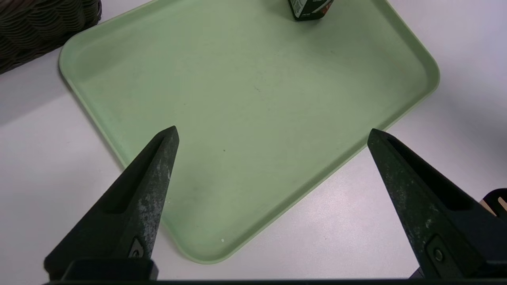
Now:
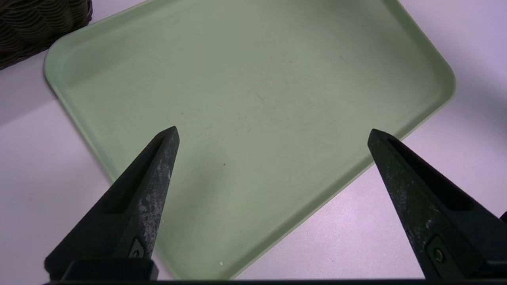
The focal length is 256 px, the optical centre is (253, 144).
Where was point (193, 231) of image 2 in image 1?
[196, 211]
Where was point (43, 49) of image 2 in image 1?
[58, 46]
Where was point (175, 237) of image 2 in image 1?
[180, 216]
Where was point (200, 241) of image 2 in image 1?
[203, 220]
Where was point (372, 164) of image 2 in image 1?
[362, 149]
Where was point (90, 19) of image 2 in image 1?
[99, 18]
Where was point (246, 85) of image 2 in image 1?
[243, 78]
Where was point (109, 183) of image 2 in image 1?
[119, 167]
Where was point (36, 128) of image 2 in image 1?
[52, 118]
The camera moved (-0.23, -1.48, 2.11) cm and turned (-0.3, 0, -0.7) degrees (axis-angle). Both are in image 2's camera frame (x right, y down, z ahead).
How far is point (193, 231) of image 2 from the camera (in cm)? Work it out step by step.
Match in image 1: (196, 211)
Lens distortion: small
With the camera's turn undone = (196, 211) rotated by (0.3, 0, 0.7) degrees = (195, 209)
Shift in y = 209 - 231 = -22 px
Pixels from centre = 209 - 144 = 65 px
Depth = (focal length * move down - pixels from centre * move ahead) / shift = (256 * (-1.48) - 65 * 2.11) / (-22) = (-378.88 - 137.15) / (-22) = -516.03 / (-22) = 23.5 cm
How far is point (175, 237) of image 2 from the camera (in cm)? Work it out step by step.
Match in image 1: (180, 216)
Lens distortion: small
With the camera's turn undone = (180, 216) rotated by (0.3, 0, 0.7) degrees = (179, 214)
Shift in y = 214 - 237 = -23 px
Pixels from centre = 214 - 144 = 70 px
Depth = (focal length * move down - pixels from centre * move ahead) / shift = (256 * (-1.48) - 70 * 2.11) / (-23) = (-378.88 - 147.7) / (-23) = -526.58 / (-23) = 22.9 cm
